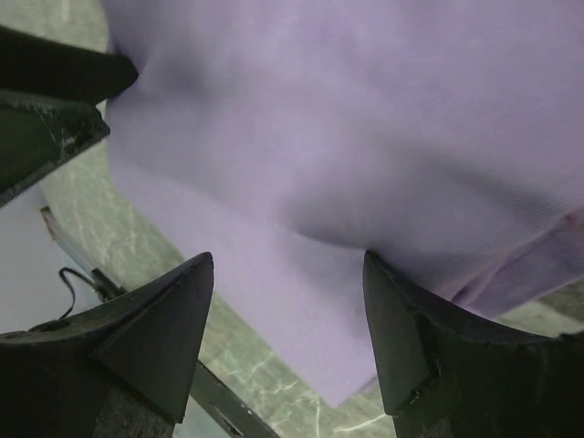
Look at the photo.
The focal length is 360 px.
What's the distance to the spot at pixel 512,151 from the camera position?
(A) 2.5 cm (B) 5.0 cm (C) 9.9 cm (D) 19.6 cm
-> C
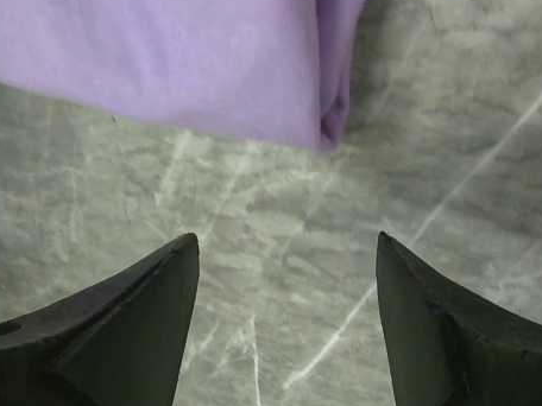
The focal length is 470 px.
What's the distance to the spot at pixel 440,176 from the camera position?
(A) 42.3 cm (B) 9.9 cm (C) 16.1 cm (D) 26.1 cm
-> C
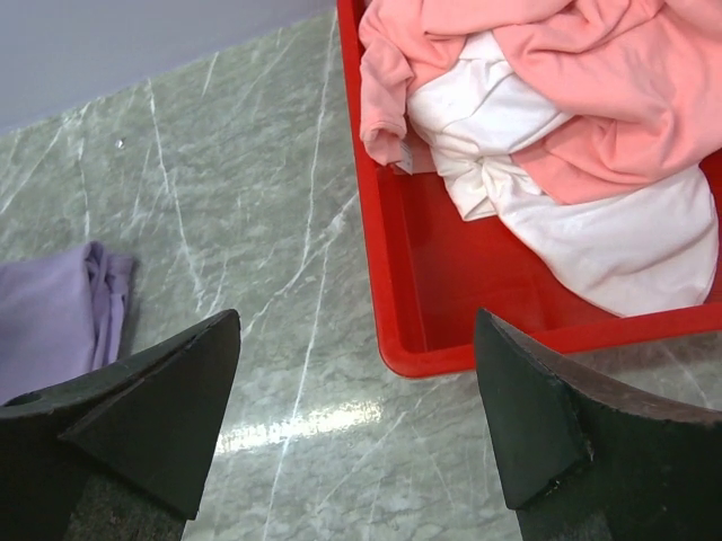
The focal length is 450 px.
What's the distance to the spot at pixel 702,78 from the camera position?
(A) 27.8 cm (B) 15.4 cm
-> A
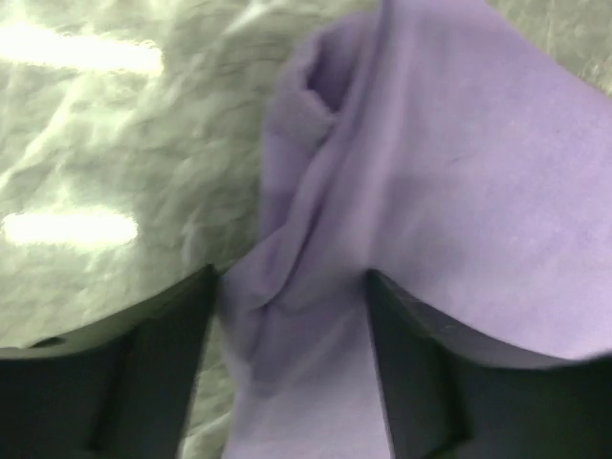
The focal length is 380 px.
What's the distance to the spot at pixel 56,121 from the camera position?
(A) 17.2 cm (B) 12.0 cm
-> B
